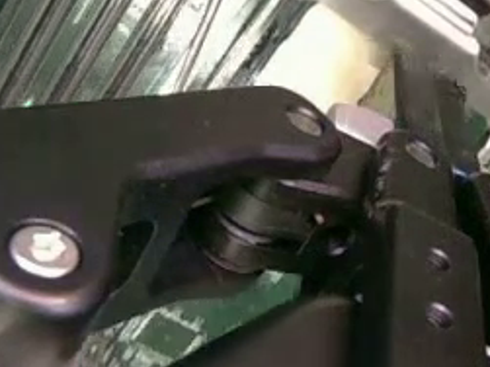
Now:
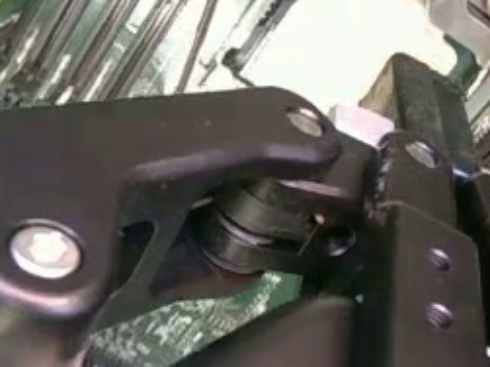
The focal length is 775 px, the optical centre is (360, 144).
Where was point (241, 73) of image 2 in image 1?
hidden
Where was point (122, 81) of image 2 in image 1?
hidden
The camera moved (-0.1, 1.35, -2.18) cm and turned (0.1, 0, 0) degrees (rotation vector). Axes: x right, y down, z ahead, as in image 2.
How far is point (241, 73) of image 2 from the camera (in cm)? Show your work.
Same point in image 1: hidden, so can't triangulate
Estimated depth: about 20.7 cm
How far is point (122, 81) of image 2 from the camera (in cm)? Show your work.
Same point in image 1: hidden, so can't triangulate
Estimated depth: about 21.1 cm
